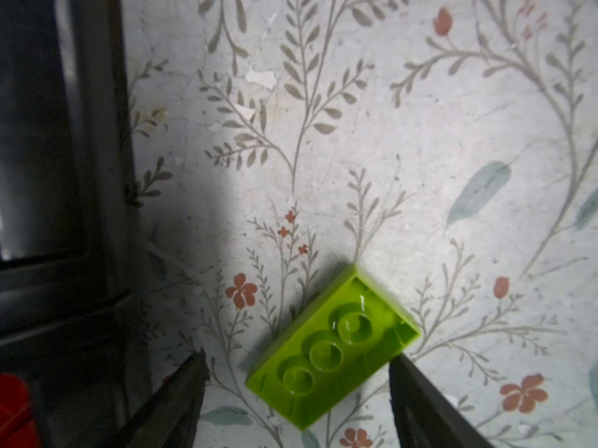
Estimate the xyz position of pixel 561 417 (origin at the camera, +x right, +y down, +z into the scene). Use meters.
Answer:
(0.108, 0.075, 0.106)

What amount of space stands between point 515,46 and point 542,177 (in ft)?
0.129

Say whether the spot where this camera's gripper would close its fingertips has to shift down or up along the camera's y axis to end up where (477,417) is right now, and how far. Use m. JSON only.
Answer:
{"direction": "down", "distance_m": 0.028}

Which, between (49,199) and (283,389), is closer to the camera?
(49,199)

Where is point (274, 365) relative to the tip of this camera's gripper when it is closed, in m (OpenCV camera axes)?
(-0.008, 0.003, 0.006)

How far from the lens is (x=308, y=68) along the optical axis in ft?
0.270

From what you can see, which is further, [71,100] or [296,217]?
[296,217]

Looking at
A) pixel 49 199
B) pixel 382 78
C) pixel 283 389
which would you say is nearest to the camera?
pixel 49 199

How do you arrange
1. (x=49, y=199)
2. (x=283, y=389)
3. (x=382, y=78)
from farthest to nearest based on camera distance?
(x=283, y=389) > (x=382, y=78) > (x=49, y=199)

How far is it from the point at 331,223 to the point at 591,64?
88mm

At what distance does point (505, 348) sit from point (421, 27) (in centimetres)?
11.3

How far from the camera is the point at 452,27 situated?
0.249ft

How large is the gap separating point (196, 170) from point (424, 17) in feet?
0.287

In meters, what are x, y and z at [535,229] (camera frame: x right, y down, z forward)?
(0.081, 0.002, 0.088)

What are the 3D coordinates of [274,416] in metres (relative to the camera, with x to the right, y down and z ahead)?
(-0.012, 0.087, 0.121)

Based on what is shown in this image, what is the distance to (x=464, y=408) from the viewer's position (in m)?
0.110

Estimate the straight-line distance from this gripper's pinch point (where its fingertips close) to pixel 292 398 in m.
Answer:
0.021

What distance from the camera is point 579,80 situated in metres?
0.076

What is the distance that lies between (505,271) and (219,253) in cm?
10.8

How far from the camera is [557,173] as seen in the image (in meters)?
0.083

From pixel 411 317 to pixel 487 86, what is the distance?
0.246 ft

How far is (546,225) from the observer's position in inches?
3.45

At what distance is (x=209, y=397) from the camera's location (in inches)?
4.81

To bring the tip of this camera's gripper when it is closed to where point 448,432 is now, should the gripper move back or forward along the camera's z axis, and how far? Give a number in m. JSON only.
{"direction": "back", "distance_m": 0.034}

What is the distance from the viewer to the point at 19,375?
0.210 feet

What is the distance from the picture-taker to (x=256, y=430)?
4.91 inches
